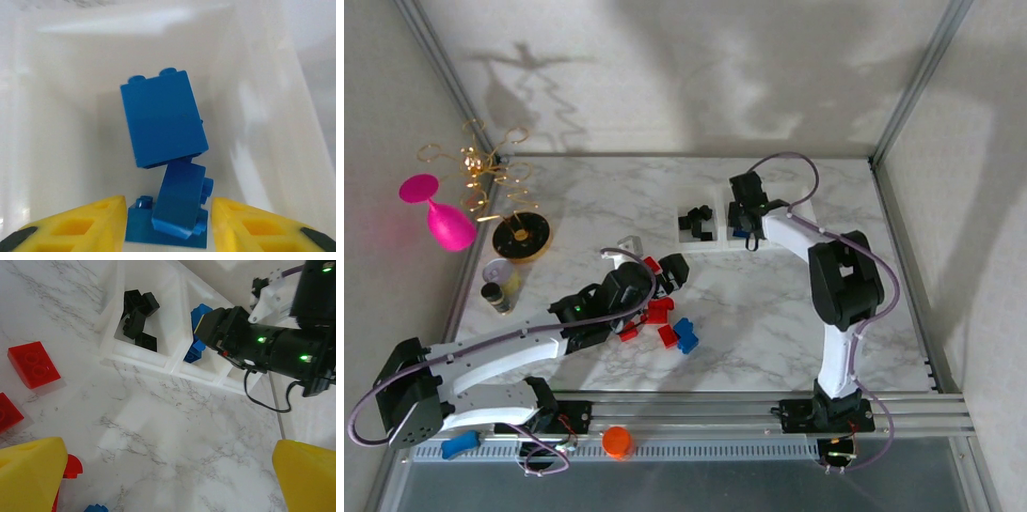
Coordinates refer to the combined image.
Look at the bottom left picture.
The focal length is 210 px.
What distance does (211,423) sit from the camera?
418 mm

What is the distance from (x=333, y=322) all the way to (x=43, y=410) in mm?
318

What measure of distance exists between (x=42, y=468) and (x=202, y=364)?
0.37 meters

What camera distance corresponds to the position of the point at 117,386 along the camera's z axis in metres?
0.30

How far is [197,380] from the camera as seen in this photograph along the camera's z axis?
0.38m

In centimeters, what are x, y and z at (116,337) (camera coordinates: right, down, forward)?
(-8.1, -7.5, 32.7)

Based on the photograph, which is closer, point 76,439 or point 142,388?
point 76,439

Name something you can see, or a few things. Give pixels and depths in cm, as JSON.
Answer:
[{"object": "black bricks", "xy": [137, 317], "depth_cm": 32.4}]

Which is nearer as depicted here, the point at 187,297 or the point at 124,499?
the point at 124,499

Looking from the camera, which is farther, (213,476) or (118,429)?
(213,476)

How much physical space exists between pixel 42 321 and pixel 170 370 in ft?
0.63

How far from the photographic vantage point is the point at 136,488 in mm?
275

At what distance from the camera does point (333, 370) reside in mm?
209

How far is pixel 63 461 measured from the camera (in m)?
0.09

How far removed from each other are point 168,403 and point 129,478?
0.450 feet

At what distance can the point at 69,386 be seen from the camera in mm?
259

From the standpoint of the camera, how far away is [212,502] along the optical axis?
1.159 ft

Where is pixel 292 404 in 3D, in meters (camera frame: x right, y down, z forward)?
(0.403, 0.061, 0.658)
